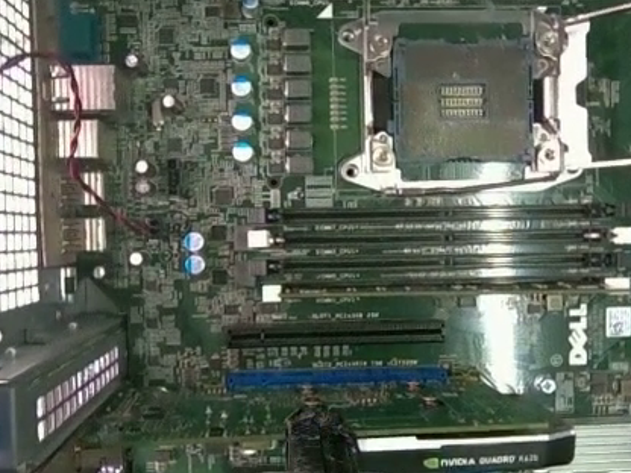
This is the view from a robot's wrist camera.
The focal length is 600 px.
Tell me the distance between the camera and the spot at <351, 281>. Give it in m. approx. 0.250 metres
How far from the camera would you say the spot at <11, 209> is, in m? approx. 0.187 metres
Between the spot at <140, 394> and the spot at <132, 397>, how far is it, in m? approx. 0.006 metres
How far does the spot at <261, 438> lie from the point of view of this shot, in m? approx. 0.179 metres
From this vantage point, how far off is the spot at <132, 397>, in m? approx. 0.222 metres
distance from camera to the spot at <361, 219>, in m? approx. 0.250 metres
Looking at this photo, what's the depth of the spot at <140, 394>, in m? approx. 0.228 metres
